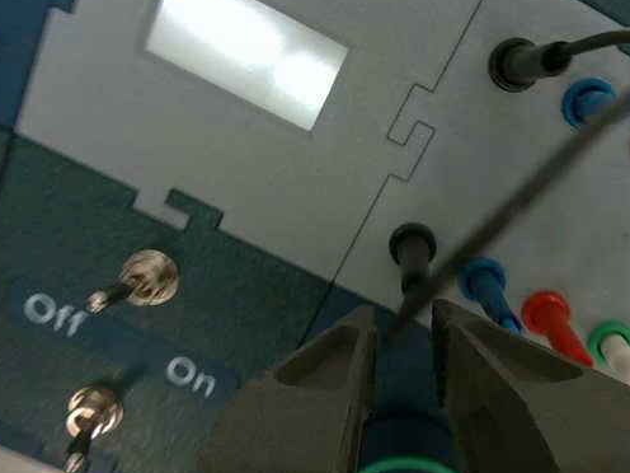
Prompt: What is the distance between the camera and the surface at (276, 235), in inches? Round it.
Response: Roughly 6 in.

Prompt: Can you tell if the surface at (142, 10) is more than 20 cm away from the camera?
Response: No.

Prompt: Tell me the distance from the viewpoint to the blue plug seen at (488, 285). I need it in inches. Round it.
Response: Roughly 6 in.

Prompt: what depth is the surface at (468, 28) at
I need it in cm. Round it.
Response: Roughly 14 cm.

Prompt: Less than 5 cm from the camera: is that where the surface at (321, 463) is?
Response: No.

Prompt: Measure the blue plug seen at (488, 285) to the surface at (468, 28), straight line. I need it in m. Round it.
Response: Roughly 0.07 m.

